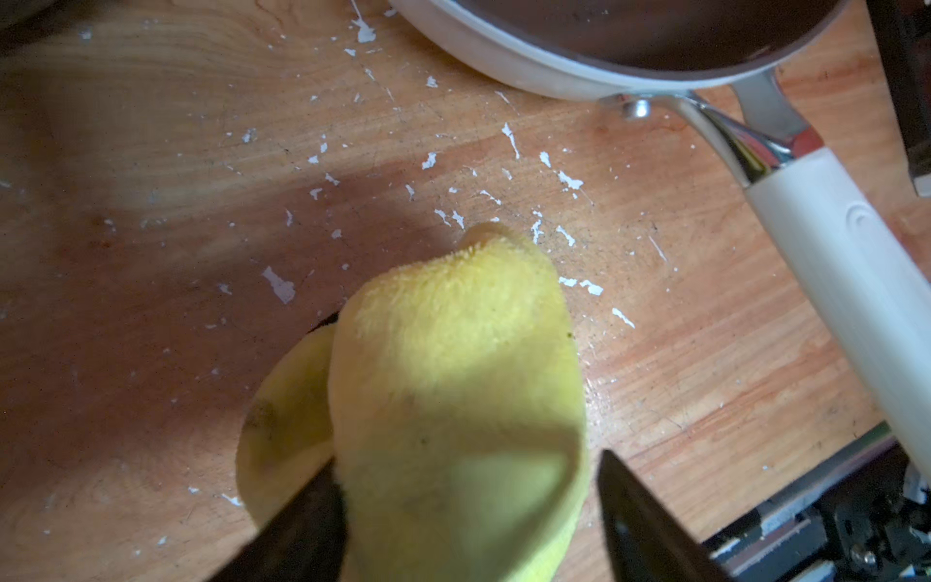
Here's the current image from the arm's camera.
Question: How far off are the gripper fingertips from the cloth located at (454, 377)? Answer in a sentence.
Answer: The separation between the fingertips and the cloth located at (454, 377) measures 1.2 inches.

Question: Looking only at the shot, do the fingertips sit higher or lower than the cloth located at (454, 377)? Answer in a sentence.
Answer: In the shot, the fingertips appear lower than the cloth located at (454, 377).

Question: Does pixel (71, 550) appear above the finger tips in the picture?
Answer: No.

